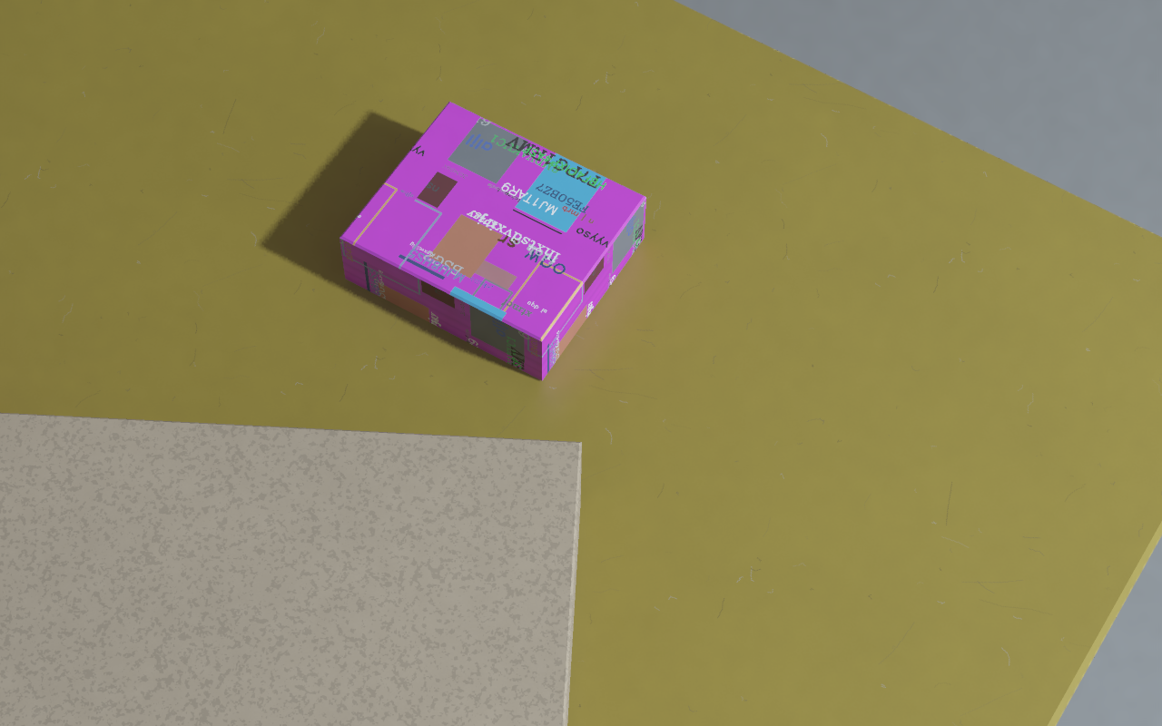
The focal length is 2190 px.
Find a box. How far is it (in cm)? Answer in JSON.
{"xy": [494, 239], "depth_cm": 79.6}
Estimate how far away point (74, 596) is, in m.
0.699
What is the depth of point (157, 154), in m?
0.850
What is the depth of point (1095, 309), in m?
0.816
